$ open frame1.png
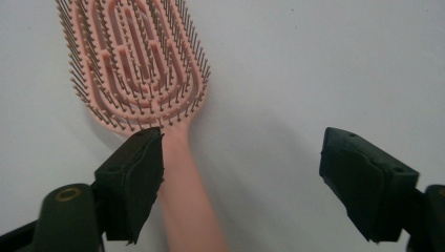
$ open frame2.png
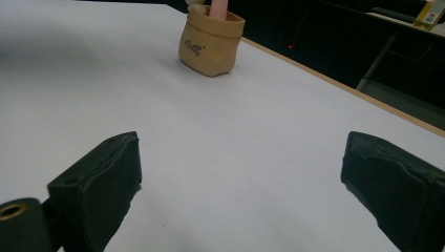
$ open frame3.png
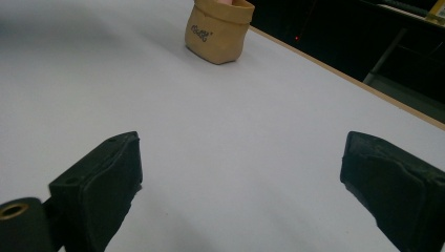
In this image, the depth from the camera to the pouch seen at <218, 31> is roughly 28.8 cm.
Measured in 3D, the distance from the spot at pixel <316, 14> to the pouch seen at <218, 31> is 175.2 cm.
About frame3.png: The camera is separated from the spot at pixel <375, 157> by 7.4 cm.
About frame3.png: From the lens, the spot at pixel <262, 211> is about 15.2 cm away.
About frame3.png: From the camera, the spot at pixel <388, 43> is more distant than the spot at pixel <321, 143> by 109.4 cm.
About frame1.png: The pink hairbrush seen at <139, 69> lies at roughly 13.7 cm from the camera.
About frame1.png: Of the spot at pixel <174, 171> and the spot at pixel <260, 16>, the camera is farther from the spot at pixel <260, 16>.
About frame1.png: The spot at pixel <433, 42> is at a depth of 21.1 cm.
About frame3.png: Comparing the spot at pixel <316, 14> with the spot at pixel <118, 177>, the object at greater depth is the spot at pixel <316, 14>.
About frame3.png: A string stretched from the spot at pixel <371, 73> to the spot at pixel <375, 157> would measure 166.0 cm.
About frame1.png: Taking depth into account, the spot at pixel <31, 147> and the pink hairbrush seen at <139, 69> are 7.2 cm apart.
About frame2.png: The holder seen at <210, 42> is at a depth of 29.5 cm.
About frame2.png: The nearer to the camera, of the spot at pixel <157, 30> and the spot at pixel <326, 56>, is the spot at pixel <157, 30>.
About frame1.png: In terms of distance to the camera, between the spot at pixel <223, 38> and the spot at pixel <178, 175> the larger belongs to the spot at pixel <223, 38>.
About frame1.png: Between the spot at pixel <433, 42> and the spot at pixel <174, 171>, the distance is 26.1 cm.
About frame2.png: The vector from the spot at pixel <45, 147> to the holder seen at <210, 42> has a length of 21.2 cm.
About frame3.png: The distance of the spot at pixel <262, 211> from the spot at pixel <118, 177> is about 10.8 cm.
